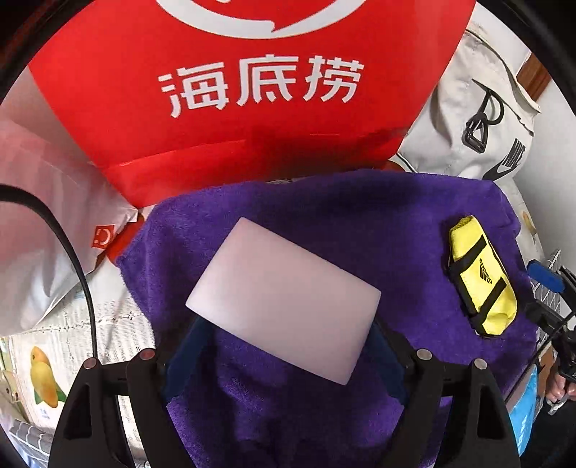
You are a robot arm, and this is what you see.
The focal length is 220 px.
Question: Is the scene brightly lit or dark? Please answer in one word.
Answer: Bright

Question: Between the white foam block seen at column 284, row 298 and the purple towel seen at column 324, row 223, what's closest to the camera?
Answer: the white foam block

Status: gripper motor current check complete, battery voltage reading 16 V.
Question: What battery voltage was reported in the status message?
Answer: The reported battery voltage was 16 V.

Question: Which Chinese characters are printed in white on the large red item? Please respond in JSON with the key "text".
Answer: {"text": "海底捞"}

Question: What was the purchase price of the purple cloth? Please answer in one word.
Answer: Unknown

